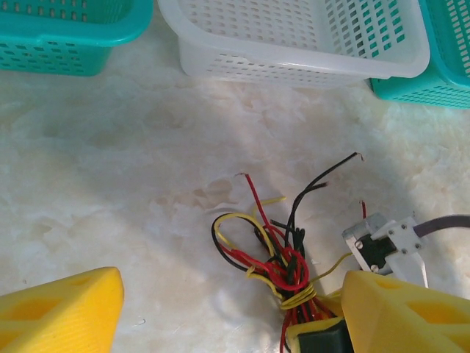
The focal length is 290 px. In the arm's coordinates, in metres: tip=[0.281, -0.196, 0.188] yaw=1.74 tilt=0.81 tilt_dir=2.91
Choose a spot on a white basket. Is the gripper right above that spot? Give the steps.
White basket: pixel (232, 51)
Going straight down, the gripper lands at: (154, 268)
Gap right in the image ≈ 0.026 m
Gap up in the image ≈ 0.149 m
Image right, in the arm's axes = (cos(yaw), sin(yaw)) = (cos(1.74), sin(1.74)) = (-0.168, 0.986)
Image up, in the arm's axes = (-sin(yaw), cos(yaw)) = (-0.986, -0.168)
Move = gap right × image right + gap up × image up = 0.026 × (-0.168, 0.986) + 0.149 × (-0.986, -0.168) = (-0.151, 0.001) m
Target = tip + move = (0.281, -0.196) + (-0.151, 0.001) = (0.130, -0.195) m
Length of the move = √((-0.151)² + 0.001²) = 0.151 m
Lined up (within 0.02 m)? 0.151 ≥ 0.02, so no
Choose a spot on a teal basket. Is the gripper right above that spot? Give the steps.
Teal basket: pixel (64, 37)
Going straight down, the gripper lands at: (154, 268)
Gap right in the image ≈ -0.076 m
Gap up in the image ≈ 0.130 m
Image right, in the arm's axes = (cos(yaw), sin(yaw)) = (cos(1.74), sin(1.74)) = (-0.168, 0.986)
Image up, in the arm's axes = (-sin(yaw), cos(yaw)) = (-0.986, -0.168)
Move = gap right × image right + gap up × image up = -0.076 × (-0.168, 0.986) + 0.130 × (-0.986, -0.168) = (-0.115, -0.097) m
Target = tip + move = (0.281, -0.196) + (-0.115, -0.097) = (0.166, -0.293) m
Length of the move = √((-0.115)² + (-0.097)²) = 0.150 m
Lined up (within 0.02 m)? 0.150 ≥ 0.02, so no
